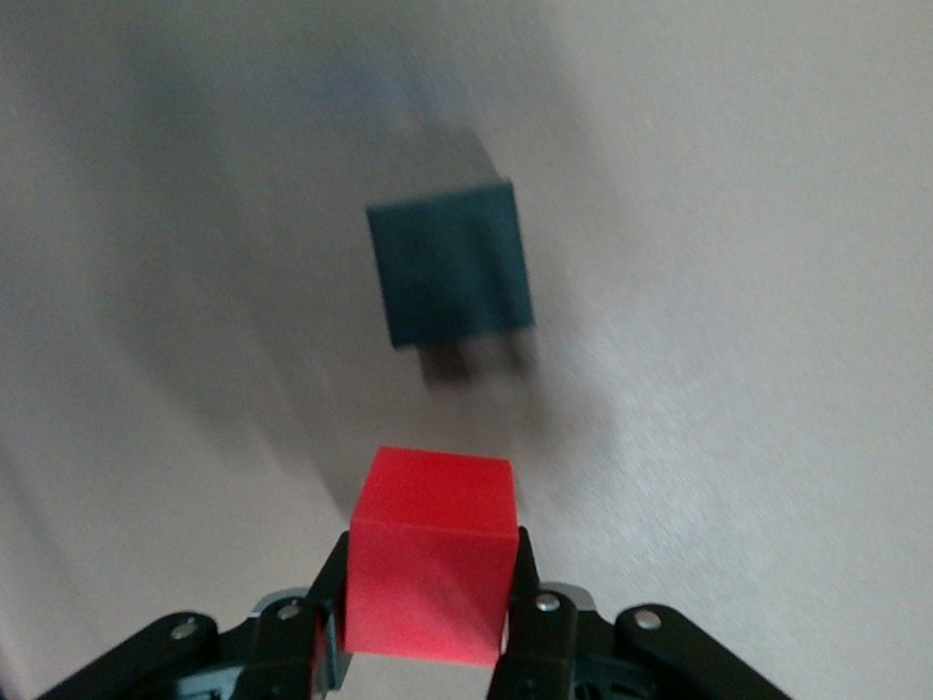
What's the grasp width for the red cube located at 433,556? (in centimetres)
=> 3.6 centimeters
